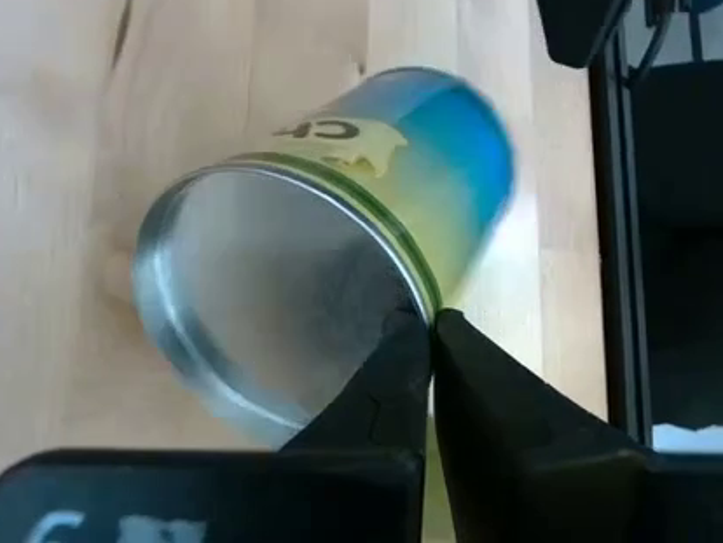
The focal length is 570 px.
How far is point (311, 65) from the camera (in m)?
0.21
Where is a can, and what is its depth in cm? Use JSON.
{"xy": [322, 234], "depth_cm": 11.9}
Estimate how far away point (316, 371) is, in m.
0.13
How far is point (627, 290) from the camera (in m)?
0.29
